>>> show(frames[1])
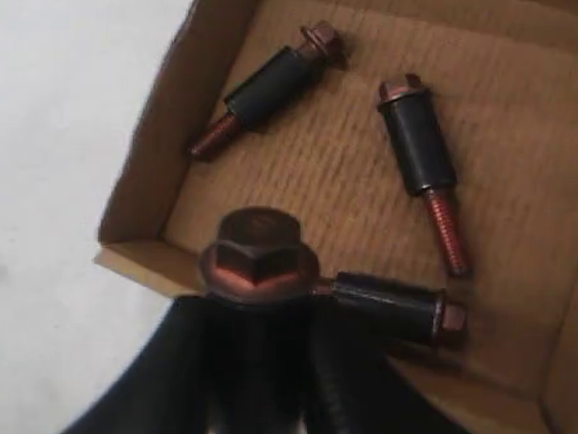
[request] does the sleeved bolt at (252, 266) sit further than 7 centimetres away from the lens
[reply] yes
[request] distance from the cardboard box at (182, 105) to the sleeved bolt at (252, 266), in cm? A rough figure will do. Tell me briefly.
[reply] Roughly 16 centimetres.
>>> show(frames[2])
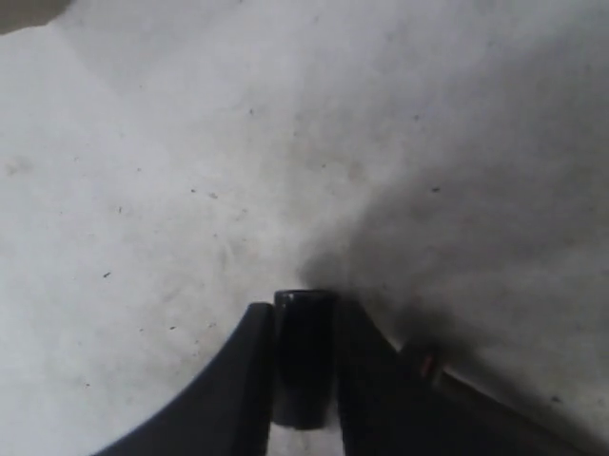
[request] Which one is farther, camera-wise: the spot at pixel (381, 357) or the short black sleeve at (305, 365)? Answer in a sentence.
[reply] The short black sleeve at (305, 365) is the more distant one.
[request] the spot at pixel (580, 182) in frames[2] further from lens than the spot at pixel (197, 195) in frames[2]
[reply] no
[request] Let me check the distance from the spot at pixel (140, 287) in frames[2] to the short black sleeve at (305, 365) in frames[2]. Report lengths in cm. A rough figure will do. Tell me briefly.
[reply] ~10 centimetres
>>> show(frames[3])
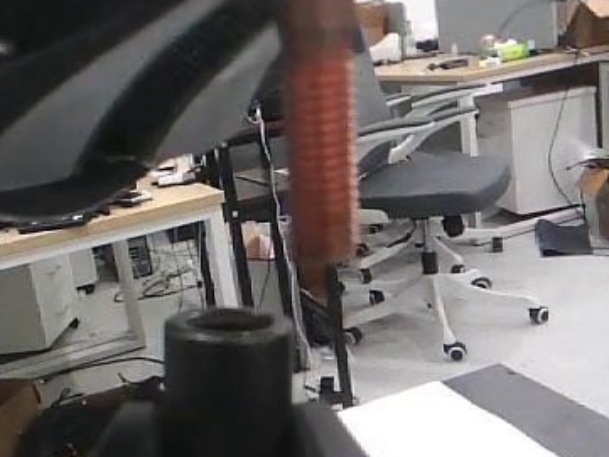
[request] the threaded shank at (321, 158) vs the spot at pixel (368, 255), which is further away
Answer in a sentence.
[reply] The farther one is the spot at pixel (368, 255).
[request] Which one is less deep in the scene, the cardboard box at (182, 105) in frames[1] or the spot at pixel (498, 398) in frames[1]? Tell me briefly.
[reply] Closer: the spot at pixel (498, 398) in frames[1]
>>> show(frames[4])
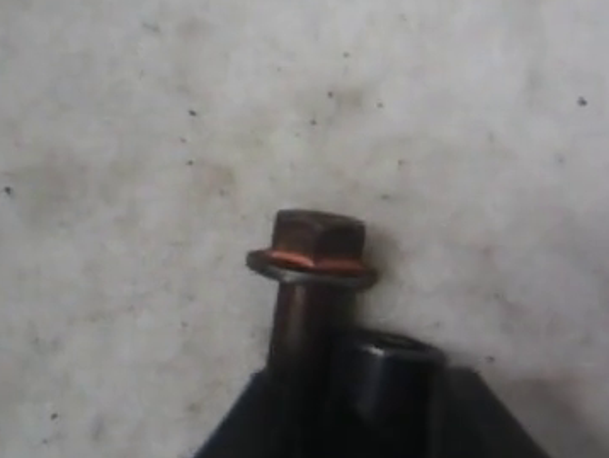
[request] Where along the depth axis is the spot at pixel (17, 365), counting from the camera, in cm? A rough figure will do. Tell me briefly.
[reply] Somewhere near 14 centimetres.
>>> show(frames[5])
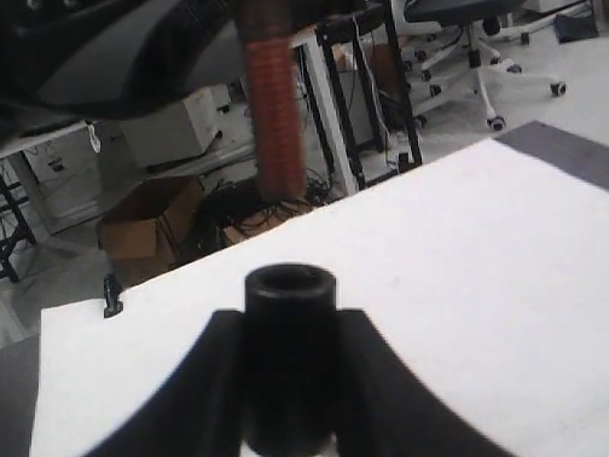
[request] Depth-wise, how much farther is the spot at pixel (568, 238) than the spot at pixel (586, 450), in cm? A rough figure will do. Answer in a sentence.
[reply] My estimate is 18 centimetres.
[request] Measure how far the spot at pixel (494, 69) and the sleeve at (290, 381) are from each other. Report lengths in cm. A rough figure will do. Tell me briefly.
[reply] Best guess: 289 centimetres.
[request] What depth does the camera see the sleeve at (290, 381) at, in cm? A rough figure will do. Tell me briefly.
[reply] Depth: 11 centimetres.
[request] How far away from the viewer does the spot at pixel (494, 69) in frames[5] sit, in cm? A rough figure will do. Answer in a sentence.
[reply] It's roughly 275 centimetres from the lens.
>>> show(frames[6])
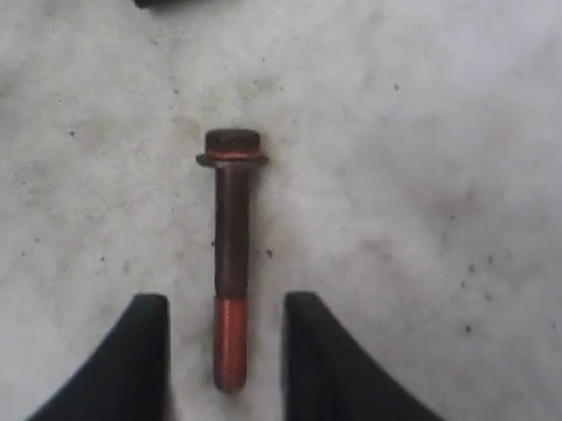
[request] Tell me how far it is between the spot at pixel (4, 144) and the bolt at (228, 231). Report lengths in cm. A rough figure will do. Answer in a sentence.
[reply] I'd say 7 centimetres.
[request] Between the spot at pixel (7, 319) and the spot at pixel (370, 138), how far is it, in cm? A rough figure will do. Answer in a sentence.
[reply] They're about 12 centimetres apart.
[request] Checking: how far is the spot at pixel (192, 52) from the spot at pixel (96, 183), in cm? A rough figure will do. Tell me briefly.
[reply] Straight line: 5 centimetres.
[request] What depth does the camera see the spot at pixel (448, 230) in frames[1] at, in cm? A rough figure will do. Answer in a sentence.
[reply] I'd say 22 centimetres.
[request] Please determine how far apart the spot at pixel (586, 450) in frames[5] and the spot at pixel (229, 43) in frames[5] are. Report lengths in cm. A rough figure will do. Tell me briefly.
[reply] Approximately 37 centimetres.
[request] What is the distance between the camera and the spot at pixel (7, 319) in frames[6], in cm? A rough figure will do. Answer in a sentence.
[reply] It's about 20 centimetres away.
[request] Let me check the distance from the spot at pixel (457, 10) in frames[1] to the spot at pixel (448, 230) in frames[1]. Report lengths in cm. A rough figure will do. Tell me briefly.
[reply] ~9 centimetres
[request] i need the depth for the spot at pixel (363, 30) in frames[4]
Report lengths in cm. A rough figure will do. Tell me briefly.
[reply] 13 centimetres from the camera.
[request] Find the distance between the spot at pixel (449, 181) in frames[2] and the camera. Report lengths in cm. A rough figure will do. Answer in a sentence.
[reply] It's about 10 centimetres away.
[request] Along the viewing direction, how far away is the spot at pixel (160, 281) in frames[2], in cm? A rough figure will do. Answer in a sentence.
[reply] It's roughly 18 centimetres from the lens.
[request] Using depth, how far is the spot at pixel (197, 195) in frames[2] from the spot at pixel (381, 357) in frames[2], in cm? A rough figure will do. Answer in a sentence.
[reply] The distance is about 8 centimetres.
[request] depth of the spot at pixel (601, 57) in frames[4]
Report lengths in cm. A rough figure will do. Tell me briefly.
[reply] 13 centimetres from the camera.
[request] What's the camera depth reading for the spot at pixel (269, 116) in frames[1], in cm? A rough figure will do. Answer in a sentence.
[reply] The camera is 25 centimetres from the spot at pixel (269, 116) in frames[1].
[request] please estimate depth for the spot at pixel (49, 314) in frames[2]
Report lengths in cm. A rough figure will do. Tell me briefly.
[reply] Roughly 24 centimetres.
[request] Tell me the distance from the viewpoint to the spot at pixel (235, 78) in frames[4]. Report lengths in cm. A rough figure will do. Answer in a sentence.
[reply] I'd estimate 14 centimetres.
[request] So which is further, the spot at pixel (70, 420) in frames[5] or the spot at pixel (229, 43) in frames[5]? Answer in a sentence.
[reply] The spot at pixel (70, 420) in frames[5] lies farther out.
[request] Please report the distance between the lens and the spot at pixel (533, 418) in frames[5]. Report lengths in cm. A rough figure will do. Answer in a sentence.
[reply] Its depth is about 42 centimetres.
